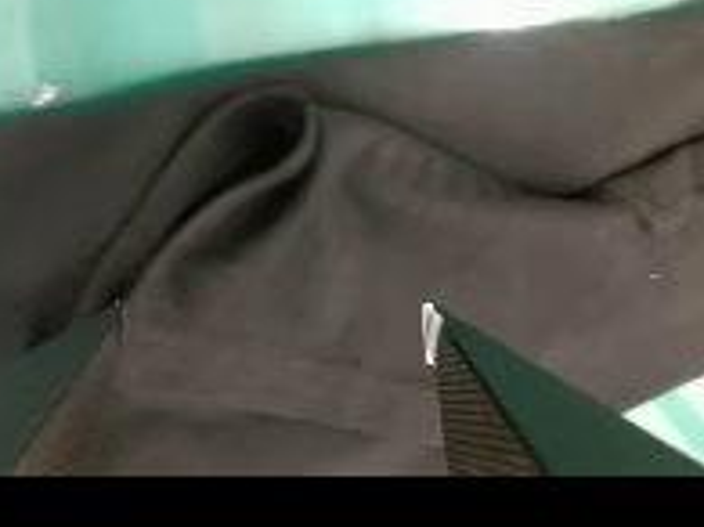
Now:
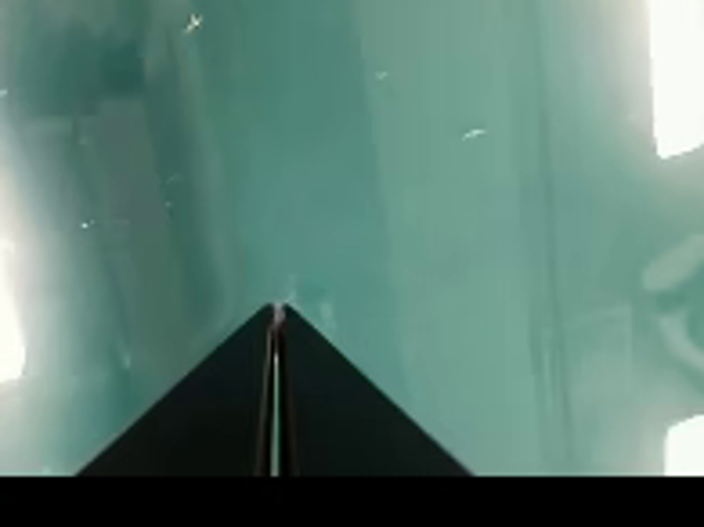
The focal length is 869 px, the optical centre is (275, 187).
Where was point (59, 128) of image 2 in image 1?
out of view
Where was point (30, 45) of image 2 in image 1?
out of view
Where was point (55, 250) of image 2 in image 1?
out of view
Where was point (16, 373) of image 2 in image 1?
out of view
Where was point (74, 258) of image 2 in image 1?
out of view
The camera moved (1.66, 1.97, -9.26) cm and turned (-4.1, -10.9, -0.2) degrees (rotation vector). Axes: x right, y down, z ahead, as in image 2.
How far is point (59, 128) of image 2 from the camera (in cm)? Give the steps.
In image 1: out of view, so can't triangulate
Depth by eye ≈ 35.0 cm
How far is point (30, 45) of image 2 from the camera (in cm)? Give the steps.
In image 1: out of view, so can't triangulate
Depth by eye ≈ 33.8 cm
